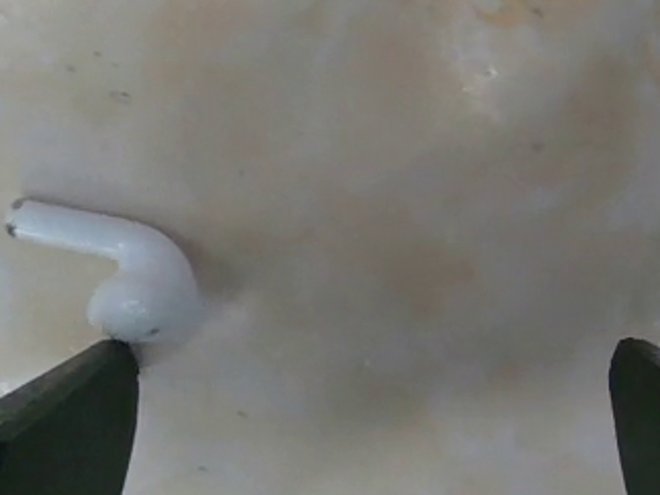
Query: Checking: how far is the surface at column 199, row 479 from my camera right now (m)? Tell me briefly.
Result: Roughly 0.168 m.
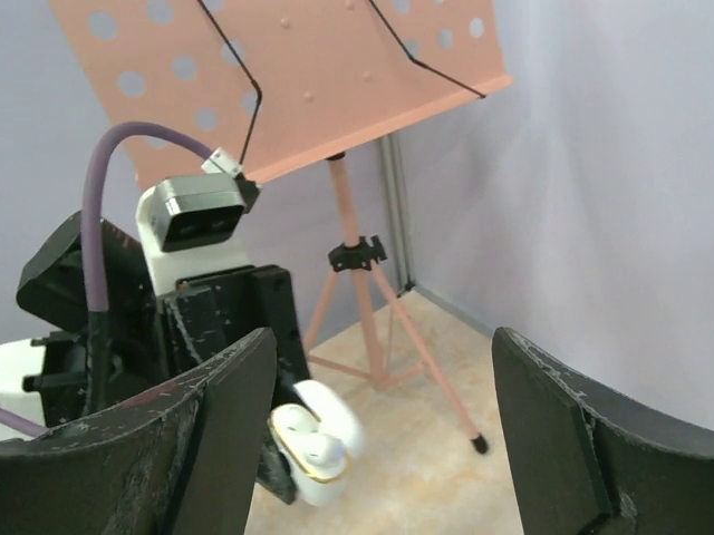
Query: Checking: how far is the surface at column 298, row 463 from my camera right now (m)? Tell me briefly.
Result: Roughly 0.233 m.
